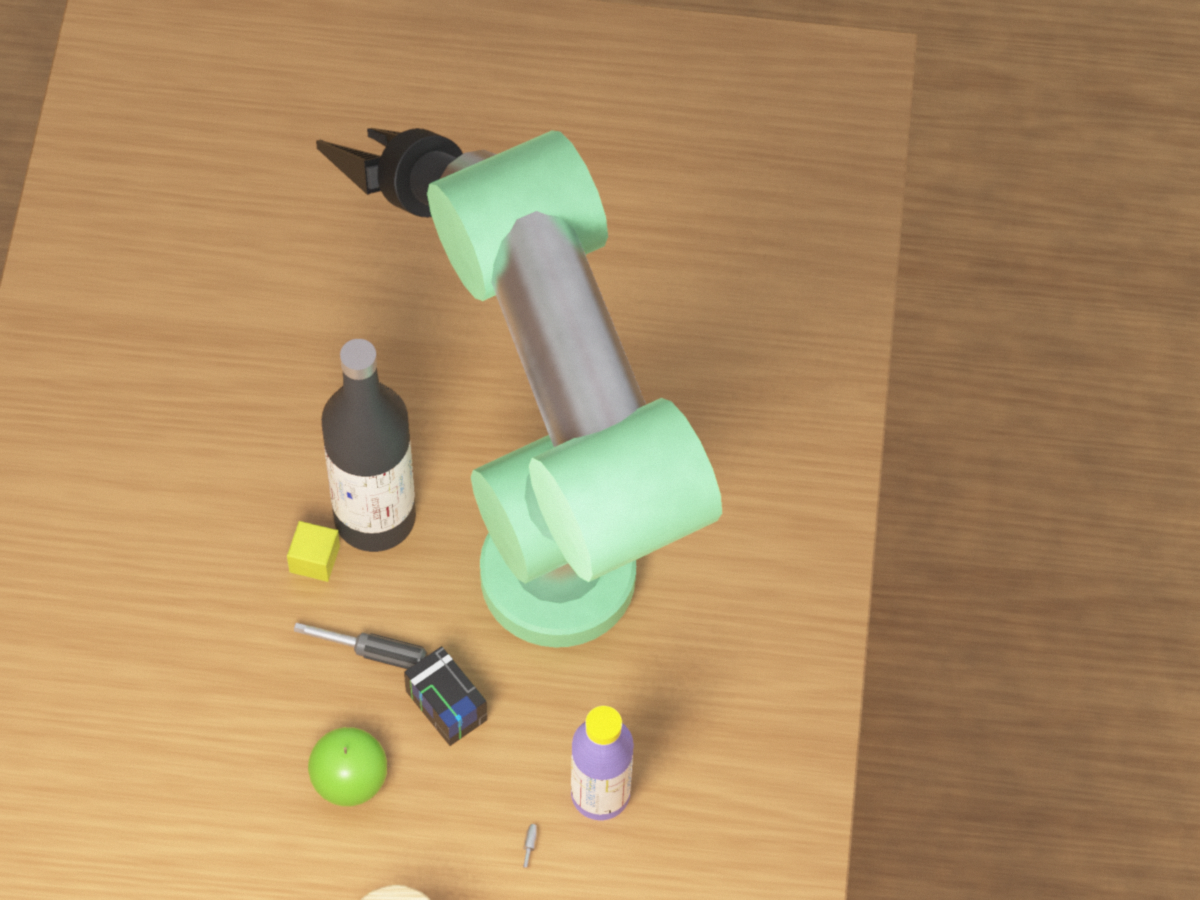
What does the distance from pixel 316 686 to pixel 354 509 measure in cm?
16.3

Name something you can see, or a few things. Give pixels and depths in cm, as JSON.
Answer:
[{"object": "plug", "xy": [529, 842], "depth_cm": 275.4}, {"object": "screwdriver", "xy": [371, 646], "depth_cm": 282.7}]

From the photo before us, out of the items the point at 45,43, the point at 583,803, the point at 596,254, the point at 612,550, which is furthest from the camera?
the point at 45,43

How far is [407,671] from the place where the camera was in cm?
279.0

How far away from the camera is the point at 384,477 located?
2.770 m

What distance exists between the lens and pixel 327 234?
3053mm

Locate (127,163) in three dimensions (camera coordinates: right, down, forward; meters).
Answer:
(-0.463, -0.281, 3.087)

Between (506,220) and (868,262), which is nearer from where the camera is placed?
(506,220)

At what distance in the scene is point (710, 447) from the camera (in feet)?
9.682

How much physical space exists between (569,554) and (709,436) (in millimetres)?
463

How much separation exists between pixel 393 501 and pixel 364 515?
0.102ft

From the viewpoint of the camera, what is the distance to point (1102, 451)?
3.684 m

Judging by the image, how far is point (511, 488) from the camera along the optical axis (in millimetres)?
2687

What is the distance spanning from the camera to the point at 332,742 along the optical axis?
2.740 metres

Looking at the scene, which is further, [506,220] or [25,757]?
[25,757]

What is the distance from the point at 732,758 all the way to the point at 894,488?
35.84 inches

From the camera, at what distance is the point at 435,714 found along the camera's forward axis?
2.781 metres

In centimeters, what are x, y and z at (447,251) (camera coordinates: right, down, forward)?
(-13.1, -17.1, 270.9)
